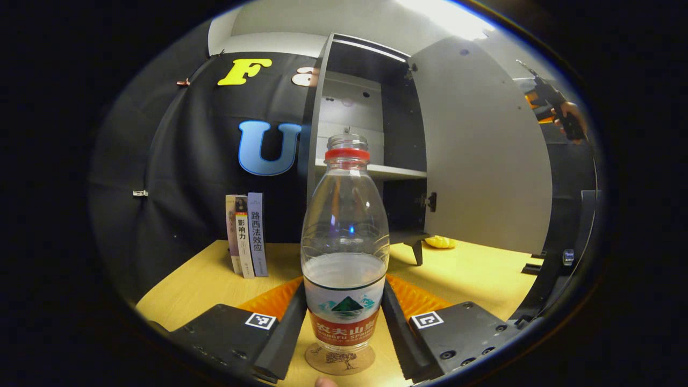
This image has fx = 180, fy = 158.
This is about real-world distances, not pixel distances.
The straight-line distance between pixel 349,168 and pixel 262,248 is 41 cm.
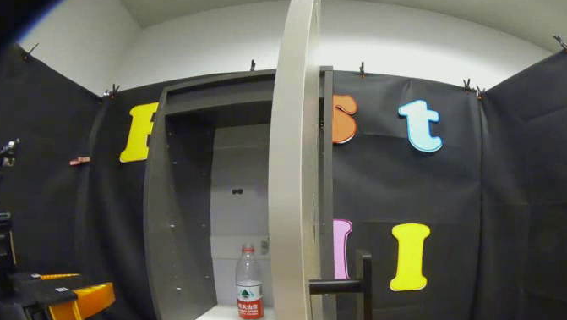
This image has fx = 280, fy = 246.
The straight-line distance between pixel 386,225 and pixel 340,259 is 22 cm.
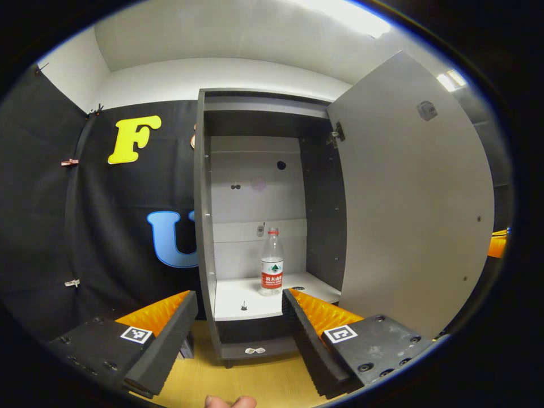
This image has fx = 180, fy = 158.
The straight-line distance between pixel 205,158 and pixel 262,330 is 66 cm.
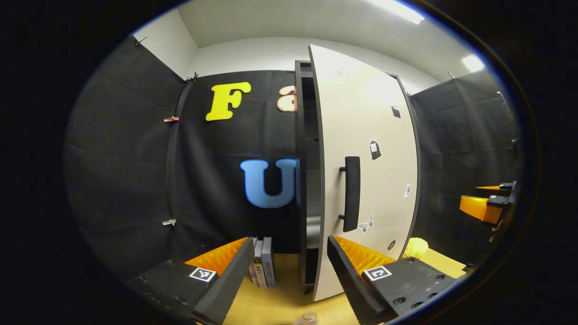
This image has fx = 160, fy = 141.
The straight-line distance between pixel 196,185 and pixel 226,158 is 26 cm.
